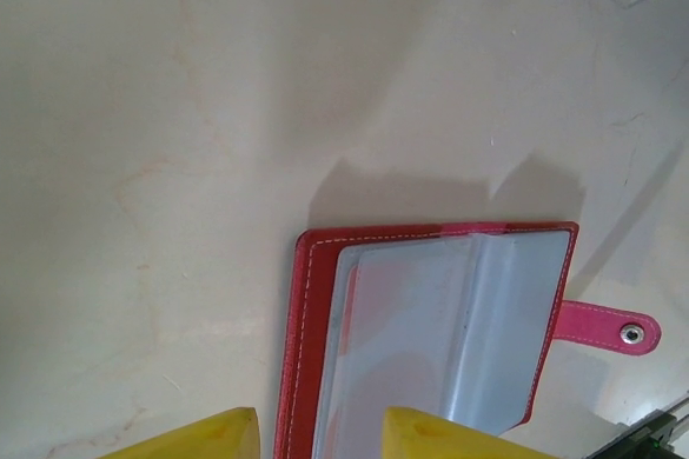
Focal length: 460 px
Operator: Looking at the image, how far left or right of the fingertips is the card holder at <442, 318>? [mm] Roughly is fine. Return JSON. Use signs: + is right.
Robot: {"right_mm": 43}
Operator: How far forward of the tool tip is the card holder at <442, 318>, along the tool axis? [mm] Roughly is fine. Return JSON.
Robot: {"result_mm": 67}
